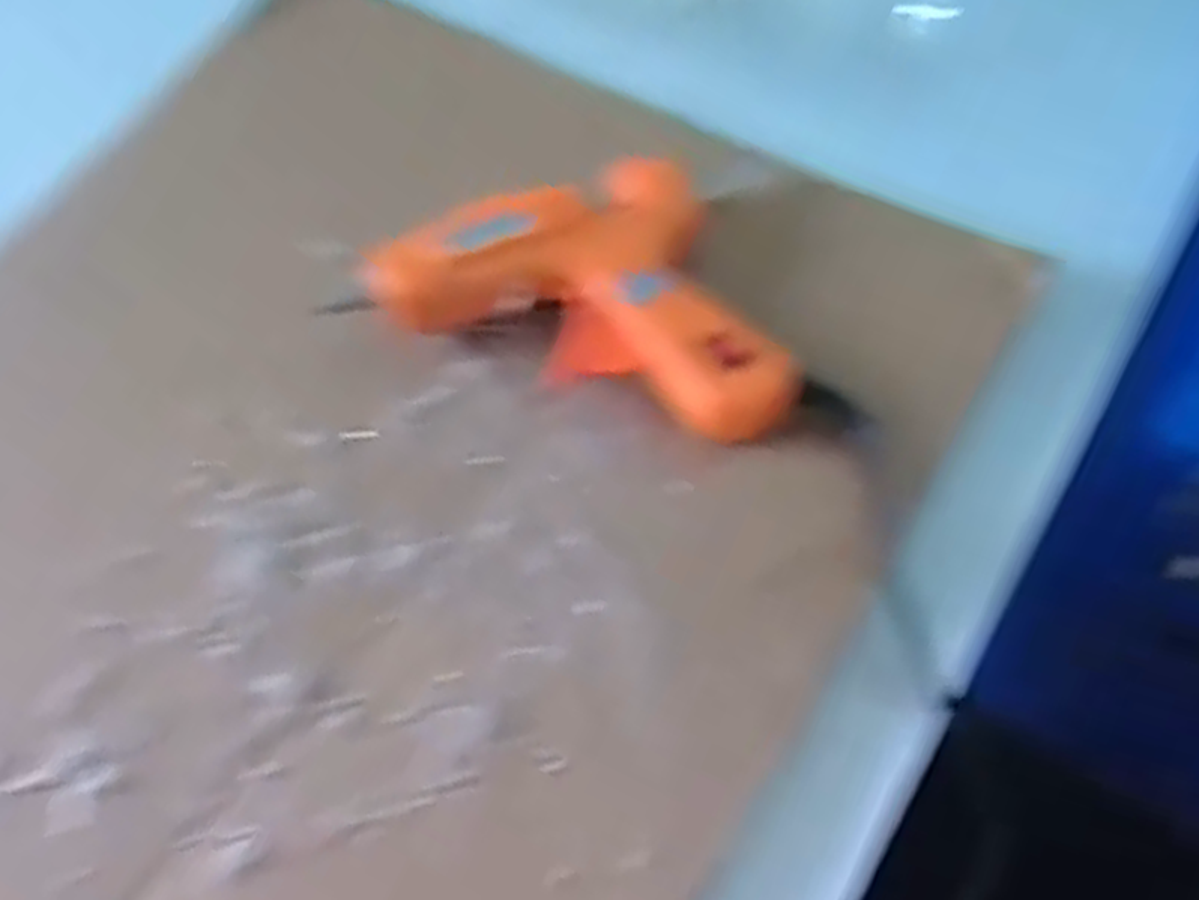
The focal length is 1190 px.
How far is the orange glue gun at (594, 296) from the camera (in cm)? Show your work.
Opposite edges: (369, 250), (866, 420)
True span ≈ 18.0 cm
Span in pixels = √((866 - 369)² + (420 - 250)²) = 525 px
Distance = focal length · true span / span in pixels = 1190 · 18.0 / 525 = 40.8 cm
